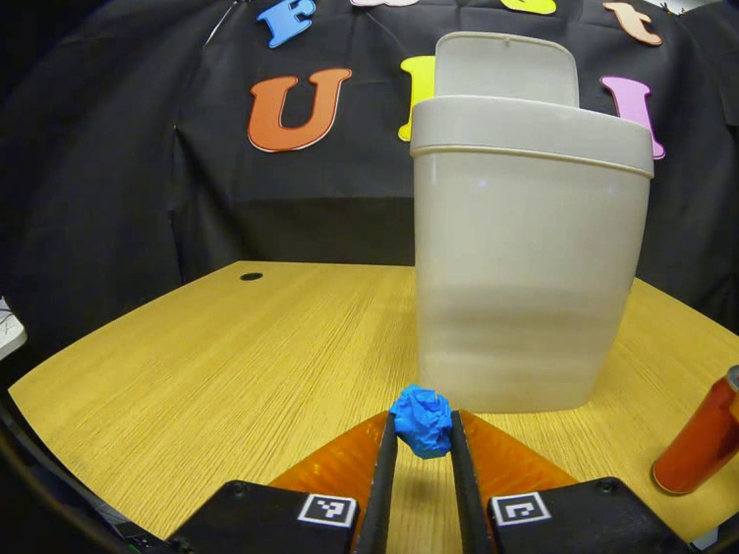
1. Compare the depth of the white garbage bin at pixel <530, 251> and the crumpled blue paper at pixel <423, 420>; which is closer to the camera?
the crumpled blue paper
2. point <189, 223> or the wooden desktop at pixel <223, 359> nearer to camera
the wooden desktop at pixel <223, 359>
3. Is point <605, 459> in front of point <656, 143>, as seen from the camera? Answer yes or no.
yes
